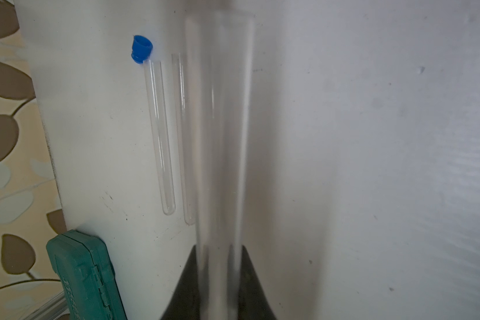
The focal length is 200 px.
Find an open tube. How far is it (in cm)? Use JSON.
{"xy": [184, 152], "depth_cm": 18.9}
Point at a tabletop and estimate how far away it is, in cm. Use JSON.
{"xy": [363, 122], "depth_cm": 10.4}
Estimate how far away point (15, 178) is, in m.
0.43
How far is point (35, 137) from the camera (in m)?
0.45
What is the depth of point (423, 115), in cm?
9.1
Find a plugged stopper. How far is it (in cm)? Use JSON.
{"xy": [141, 49], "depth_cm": 17.9}
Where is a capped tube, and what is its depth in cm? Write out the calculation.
Position in the image: (160, 137)
Edge pixels: (152, 61), (170, 214)
Size in pixels = sqrt((170 - 152)**2 + (214 - 61)**2) = 154 px
Physical size ~ 15.5 cm
Depth = focal length * physical size / size in pixels = 200 * 15.5 / 154 = 20.1 cm
